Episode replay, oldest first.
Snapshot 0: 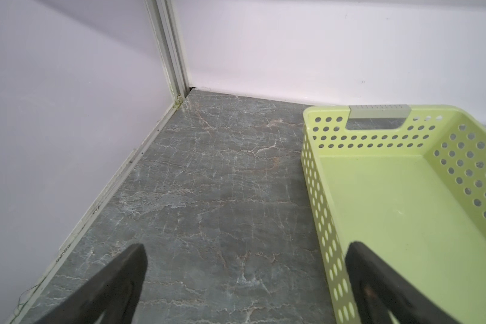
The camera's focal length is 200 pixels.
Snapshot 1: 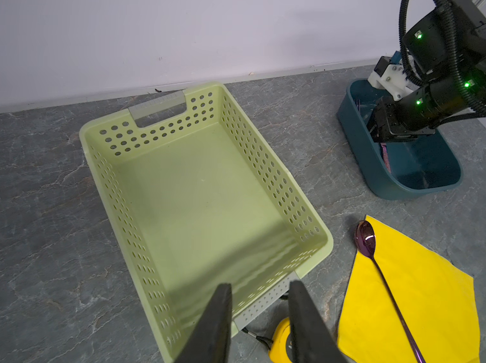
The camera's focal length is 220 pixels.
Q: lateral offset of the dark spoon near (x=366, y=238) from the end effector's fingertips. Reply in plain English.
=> For the dark spoon near (x=366, y=238): 176 mm right.
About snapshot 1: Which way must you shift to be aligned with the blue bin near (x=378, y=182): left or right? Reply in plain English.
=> Right for the blue bin near (x=378, y=182).
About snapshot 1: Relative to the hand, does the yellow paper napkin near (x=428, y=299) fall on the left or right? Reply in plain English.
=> Right for the yellow paper napkin near (x=428, y=299).
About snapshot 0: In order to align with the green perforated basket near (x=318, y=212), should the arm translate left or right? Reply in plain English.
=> I'm going with right.
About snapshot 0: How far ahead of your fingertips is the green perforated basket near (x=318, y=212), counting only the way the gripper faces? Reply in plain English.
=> Roughly 111 mm.
